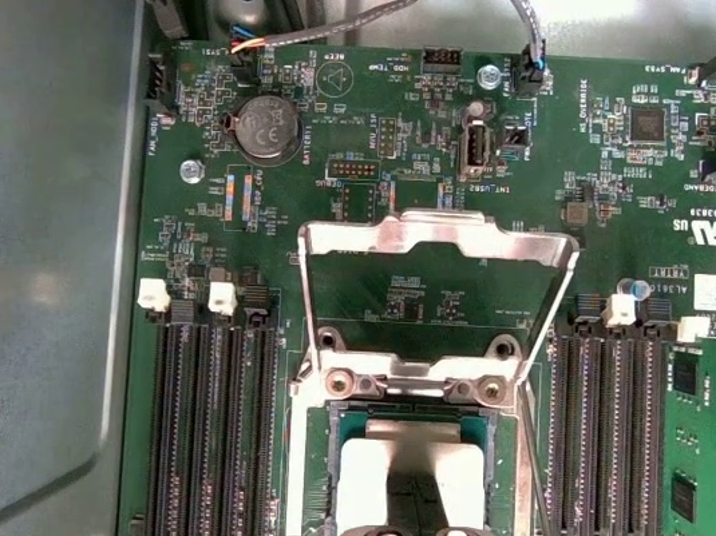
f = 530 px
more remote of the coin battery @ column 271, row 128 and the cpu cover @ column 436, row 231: coin battery
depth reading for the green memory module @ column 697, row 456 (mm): 139
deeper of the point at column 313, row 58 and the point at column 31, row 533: point at column 313, row 58
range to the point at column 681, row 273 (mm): 164
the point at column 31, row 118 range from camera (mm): 124
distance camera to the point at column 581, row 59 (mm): 170
